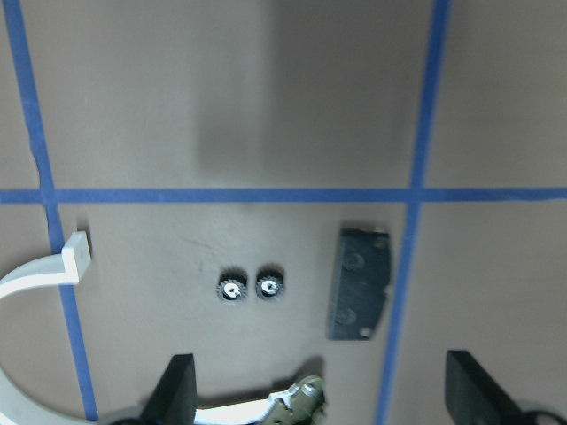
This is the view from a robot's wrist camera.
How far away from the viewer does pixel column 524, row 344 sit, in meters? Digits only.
0.334

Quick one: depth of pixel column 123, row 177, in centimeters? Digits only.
26.3

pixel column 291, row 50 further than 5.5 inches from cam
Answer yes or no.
yes

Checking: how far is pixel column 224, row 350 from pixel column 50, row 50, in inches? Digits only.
9.2

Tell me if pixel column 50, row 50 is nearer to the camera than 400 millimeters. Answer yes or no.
yes

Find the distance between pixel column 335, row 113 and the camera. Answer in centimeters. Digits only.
25.6

